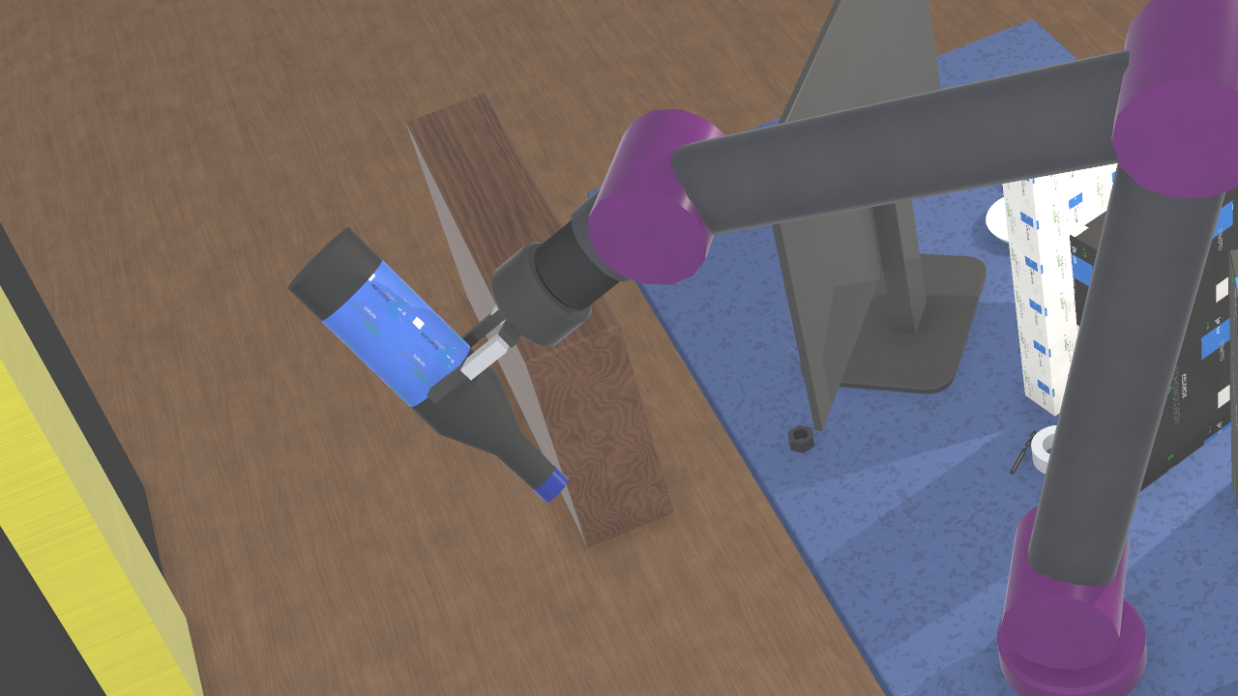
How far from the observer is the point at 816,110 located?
5.950ft

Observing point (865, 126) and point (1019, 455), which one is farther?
point (1019, 455)

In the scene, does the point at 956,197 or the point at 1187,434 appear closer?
the point at 1187,434

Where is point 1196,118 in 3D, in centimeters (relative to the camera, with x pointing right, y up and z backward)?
(38.0, 15.1, -126.7)

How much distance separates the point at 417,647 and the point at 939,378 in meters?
1.183

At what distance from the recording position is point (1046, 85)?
1.348 m

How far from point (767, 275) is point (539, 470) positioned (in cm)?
61.2

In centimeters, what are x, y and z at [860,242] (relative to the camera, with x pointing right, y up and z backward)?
(24.8, 10.9, -198.3)

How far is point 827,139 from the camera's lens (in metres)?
1.454

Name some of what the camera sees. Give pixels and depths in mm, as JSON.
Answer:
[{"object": "monitor", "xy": [872, 240], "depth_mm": 2026}]

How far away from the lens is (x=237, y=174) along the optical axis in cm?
404.3

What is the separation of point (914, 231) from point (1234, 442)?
43.2 cm

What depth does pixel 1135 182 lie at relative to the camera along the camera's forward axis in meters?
1.346

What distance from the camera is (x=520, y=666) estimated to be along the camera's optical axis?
287.5 cm

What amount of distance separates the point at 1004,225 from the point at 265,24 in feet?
8.758

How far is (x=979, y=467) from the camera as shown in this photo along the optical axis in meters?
1.962

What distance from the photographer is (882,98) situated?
6.627 feet

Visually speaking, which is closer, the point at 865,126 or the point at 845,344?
the point at 865,126
